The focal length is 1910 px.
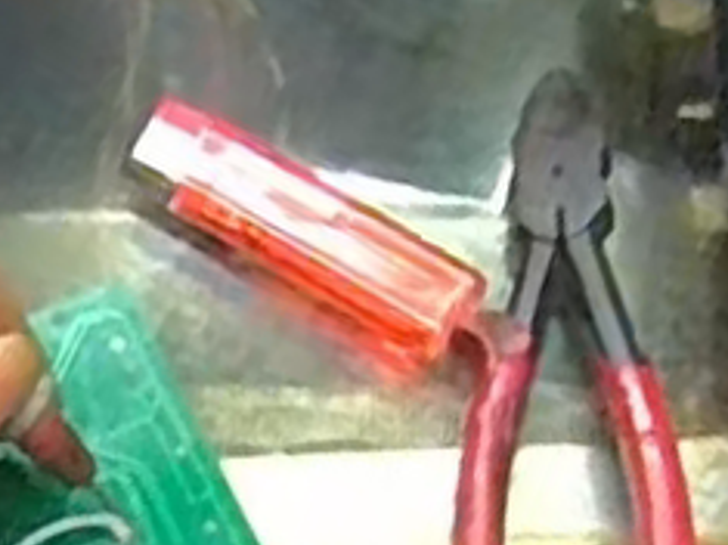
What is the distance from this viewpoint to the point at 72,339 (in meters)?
0.37

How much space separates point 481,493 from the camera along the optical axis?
0.36 m

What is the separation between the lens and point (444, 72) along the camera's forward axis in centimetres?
52.1

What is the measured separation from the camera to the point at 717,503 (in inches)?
15.08

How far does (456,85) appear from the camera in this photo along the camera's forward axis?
52.1cm

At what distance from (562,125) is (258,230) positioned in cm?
6.8

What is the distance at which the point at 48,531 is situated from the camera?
343 mm

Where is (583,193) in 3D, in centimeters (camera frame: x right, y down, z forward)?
(4.6, -1.6, 39.6)

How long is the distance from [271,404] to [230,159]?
55 millimetres

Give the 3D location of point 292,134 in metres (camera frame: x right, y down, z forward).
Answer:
(-0.020, -0.038, 0.527)

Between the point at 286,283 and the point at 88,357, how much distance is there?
0.05m

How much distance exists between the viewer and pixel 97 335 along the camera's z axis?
14.61 inches

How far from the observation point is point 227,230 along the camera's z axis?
1.311ft

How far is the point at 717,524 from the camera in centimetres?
38.1

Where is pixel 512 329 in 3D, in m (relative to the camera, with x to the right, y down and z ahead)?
(0.030, 0.011, 0.379)
